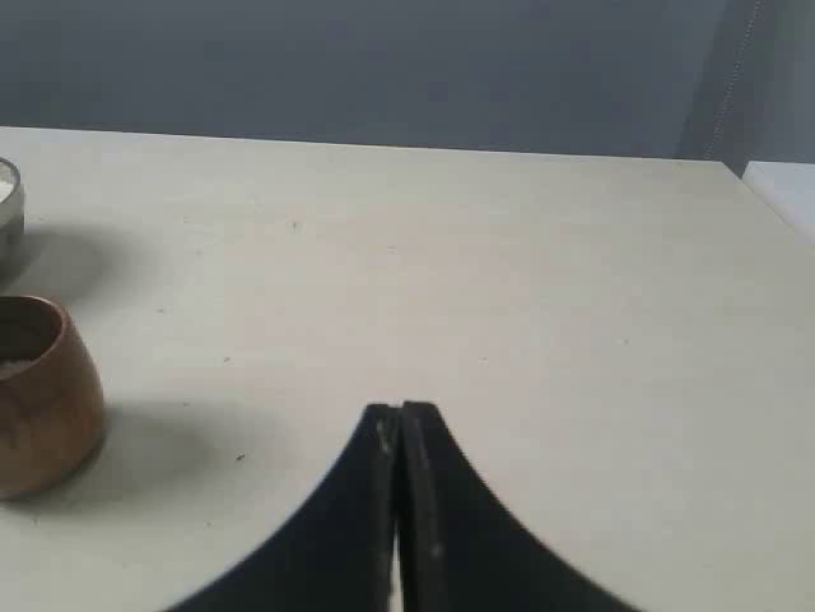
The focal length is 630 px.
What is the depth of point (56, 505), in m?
0.297
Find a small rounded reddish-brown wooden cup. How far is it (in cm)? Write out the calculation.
Position in the image: (52, 404)
Opposite edges: (52, 302), (52, 482)
Size in the image = 482 - 302 = 180 px
Actual size ≈ 8.3 cm
Distance = focal length · actual size / size in the image = 630 · 8.3 / 180 = 29.1 cm
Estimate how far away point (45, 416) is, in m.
0.275
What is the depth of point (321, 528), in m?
0.075
